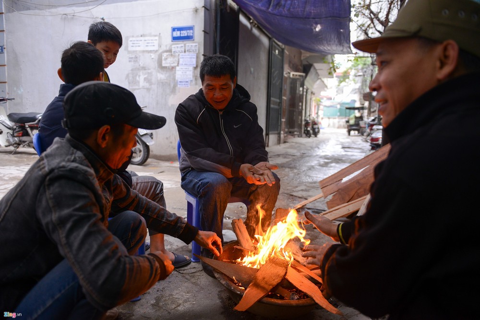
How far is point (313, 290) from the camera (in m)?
1.811
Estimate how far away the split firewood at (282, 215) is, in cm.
265.2
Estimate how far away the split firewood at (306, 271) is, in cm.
207.0
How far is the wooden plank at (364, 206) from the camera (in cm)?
307.0
